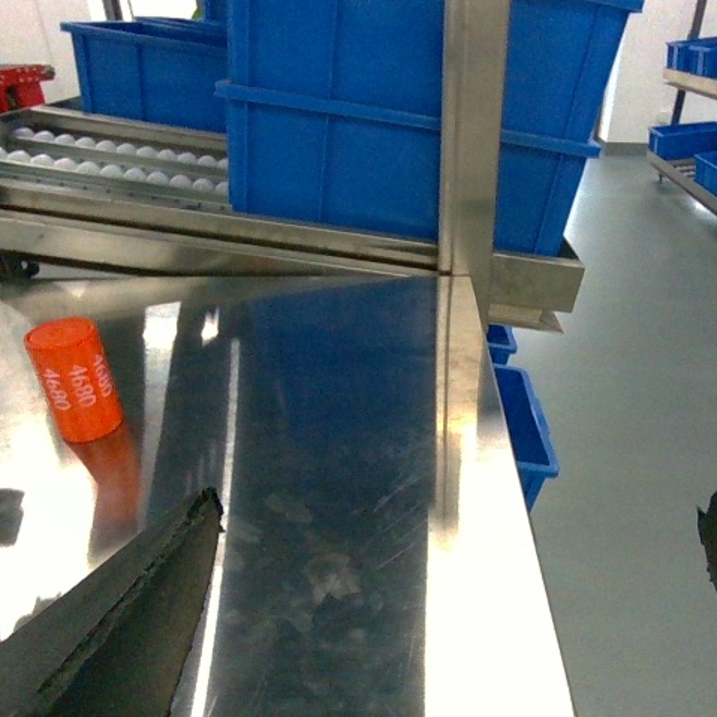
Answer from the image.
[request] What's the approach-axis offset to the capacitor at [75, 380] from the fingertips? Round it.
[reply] About 28 cm, forward only.
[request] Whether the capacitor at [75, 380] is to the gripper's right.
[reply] No.
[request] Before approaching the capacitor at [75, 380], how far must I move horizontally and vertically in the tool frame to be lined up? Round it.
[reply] You'd move 24 cm left and 15 cm down.
